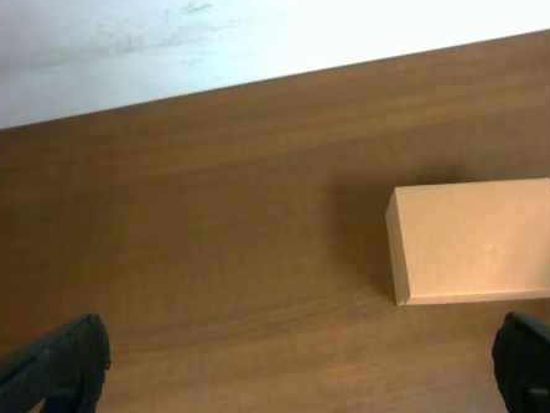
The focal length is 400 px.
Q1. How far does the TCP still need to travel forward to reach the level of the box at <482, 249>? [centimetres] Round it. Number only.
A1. 32

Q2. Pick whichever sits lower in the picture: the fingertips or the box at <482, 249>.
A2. the fingertips

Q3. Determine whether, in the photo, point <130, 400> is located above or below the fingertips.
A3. below

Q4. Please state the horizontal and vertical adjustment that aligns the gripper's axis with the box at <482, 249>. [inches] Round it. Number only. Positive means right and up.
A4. +8, -8

